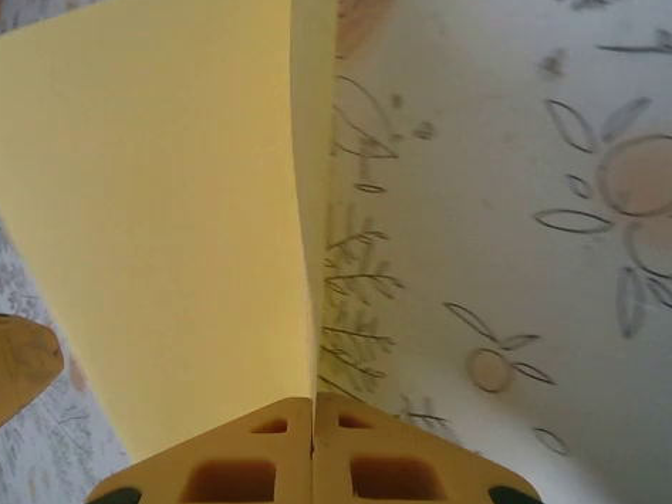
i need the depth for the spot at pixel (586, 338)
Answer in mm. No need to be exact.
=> 89
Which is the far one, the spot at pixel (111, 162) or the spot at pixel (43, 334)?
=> spot at pixel (43, 334)
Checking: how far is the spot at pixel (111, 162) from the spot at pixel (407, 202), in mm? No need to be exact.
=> 60
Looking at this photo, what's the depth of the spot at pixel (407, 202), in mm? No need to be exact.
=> 111
